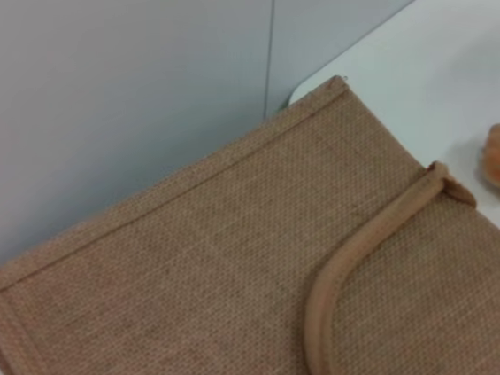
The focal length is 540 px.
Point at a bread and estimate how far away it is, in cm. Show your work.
Pixel: (495, 154)
Edge pixels: (490, 130), (490, 182)
Apparent span = 182 − 130 = 52 px
Physical span ≈ 3.3 cm
Depth = focal length × physical span / apparent span = 540 × 3.3 / 52 = 34.3 cm
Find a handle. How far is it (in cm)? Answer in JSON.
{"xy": [326, 304], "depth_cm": 26.2}
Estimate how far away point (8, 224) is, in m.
0.28
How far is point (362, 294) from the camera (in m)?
0.28
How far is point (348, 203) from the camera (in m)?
0.30
